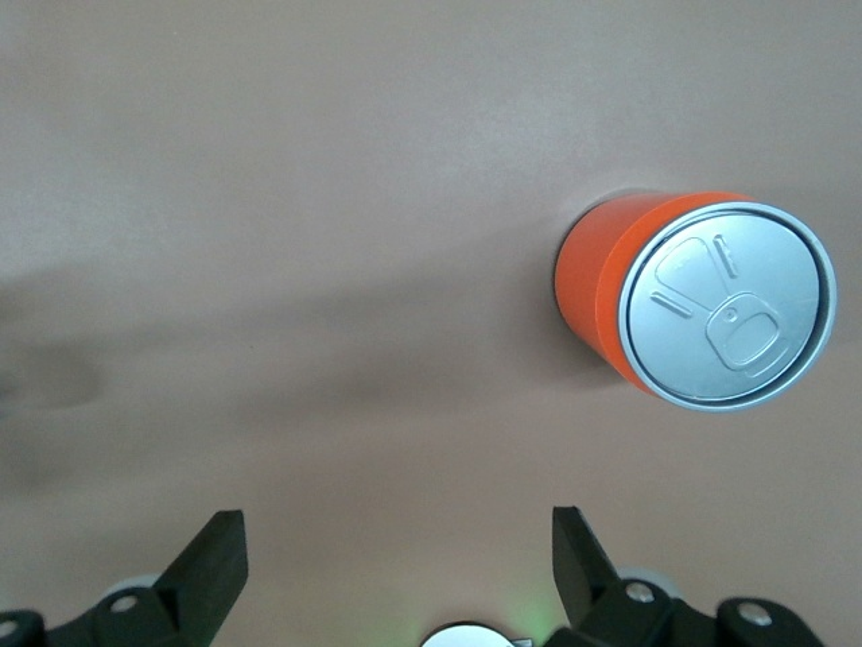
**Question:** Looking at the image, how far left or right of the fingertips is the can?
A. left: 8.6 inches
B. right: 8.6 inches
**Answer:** B

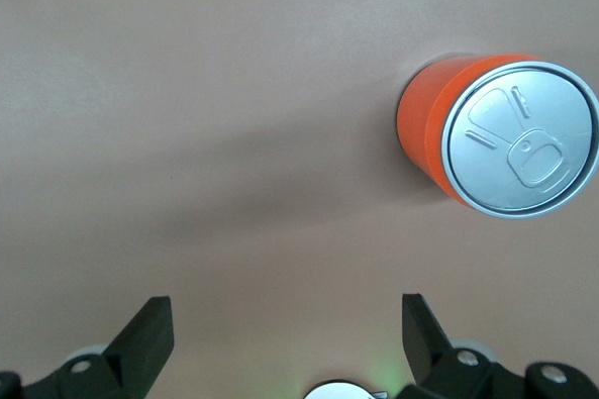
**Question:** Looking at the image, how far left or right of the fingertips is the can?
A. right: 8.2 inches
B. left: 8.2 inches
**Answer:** A

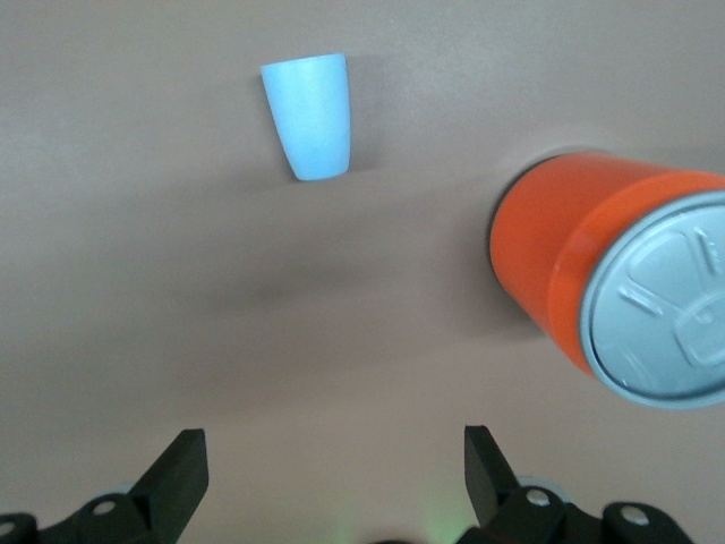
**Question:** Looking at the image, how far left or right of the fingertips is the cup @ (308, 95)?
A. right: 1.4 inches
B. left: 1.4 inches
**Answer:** B

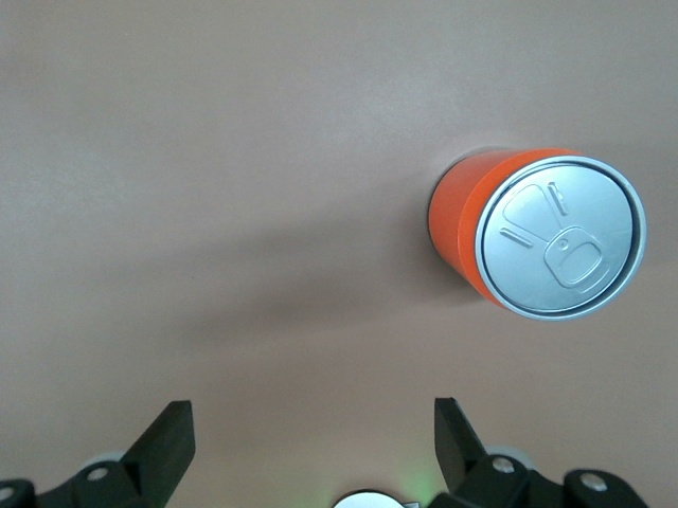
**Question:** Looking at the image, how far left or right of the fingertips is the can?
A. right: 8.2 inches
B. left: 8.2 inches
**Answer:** A

